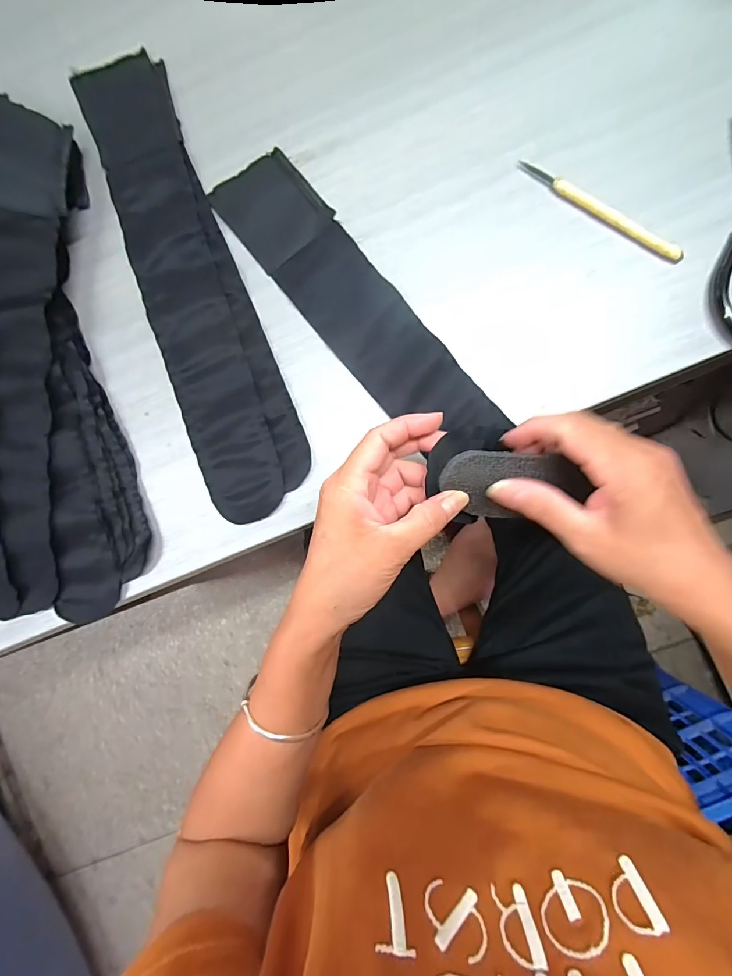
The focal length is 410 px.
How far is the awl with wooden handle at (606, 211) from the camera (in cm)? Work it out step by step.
Endpoints: (517, 162), (681, 261)
Actual span ≈ 15.1 cm
Apparent span = √((681 − 517)² + (261 − 162)²) = 192 px
Depth = focal length × actual span ÷ apparent span = 410 × 15.1 ÷ 192 = 32.2 cm
